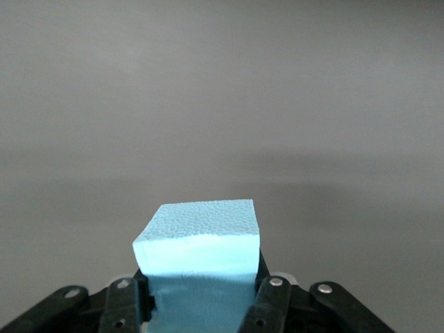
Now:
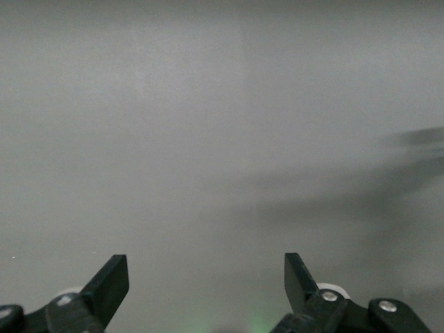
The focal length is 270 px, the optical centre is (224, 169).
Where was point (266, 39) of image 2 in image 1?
[134, 18]
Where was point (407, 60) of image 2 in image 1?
[334, 78]
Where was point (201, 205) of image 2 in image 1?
[41, 231]
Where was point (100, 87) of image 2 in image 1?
out of view
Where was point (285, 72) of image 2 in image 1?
[159, 70]
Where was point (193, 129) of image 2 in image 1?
[29, 131]
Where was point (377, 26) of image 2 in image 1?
[296, 23]
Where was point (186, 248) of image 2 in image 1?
[22, 282]
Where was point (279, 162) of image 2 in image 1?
[147, 192]
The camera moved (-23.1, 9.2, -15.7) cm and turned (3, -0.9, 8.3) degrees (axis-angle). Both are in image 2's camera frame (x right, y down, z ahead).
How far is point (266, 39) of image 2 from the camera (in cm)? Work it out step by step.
Match in image 1: (134, 18)
Lens distortion: small
Corrected for the turn = (134, 18) rotated by (-3, 0.9, -8.3) degrees = (122, 50)
Shift in x = 122 - 266 = -144 px
Pixels from centre = 122 - 224 = -102 px
Depth = (focal length * move right - pixels from centre * move ahead) / shift = (270 * (-23.1) - (-102) * (-15.7)) / (-144) = (-6237 - 1601.4) / (-144) = -7838.4 / (-144) = 54.4 cm
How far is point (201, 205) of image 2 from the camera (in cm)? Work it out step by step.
Match in image 1: (41, 231)
Lens distortion: small
Corrected for the turn = (41, 231) rotated by (-3, 0.9, -8.3) degrees = (56, 271)
Shift in x = 56 - 201 = -145 px
Pixels from centre = 56 - 224 = -168 px
Depth = (focal length * move right - pixels from centre * move ahead) / shift = (270 * (-23.1) - (-168) * (-15.7)) / (-145) = (-6237 - 2637.6) / (-145) = -8874.6 / (-145) = 61.2 cm
